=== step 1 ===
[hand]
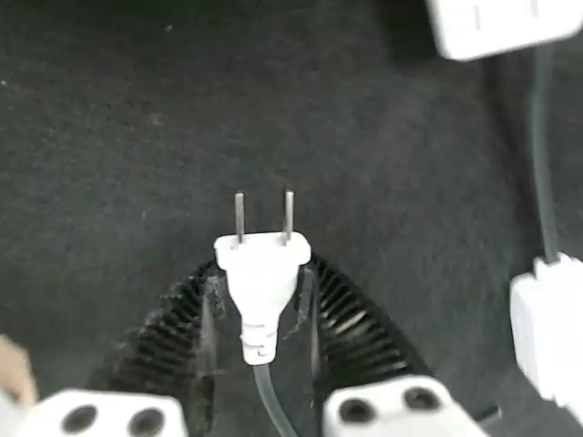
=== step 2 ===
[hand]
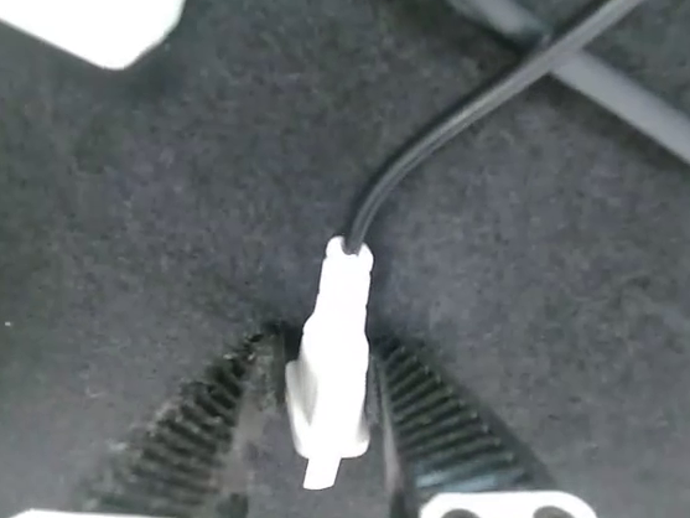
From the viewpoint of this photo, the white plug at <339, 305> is 11.2 cm away.
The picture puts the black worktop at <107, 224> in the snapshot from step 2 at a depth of 11.2 cm.
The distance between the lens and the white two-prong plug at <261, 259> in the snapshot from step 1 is 11.7 cm.
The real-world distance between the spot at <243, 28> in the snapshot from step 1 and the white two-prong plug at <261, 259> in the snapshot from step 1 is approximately 6.7 cm.
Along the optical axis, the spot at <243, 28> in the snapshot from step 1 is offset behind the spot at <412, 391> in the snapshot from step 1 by 4.0 cm.
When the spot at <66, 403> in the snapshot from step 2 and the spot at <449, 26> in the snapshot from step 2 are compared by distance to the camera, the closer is the spot at <449, 26> in the snapshot from step 2.
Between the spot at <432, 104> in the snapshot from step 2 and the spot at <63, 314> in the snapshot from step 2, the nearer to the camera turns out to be the spot at <432, 104> in the snapshot from step 2.
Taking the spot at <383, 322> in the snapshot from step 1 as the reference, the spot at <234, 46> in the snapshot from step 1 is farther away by 2.1 cm.
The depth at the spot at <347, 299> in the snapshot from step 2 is 11.1 cm.
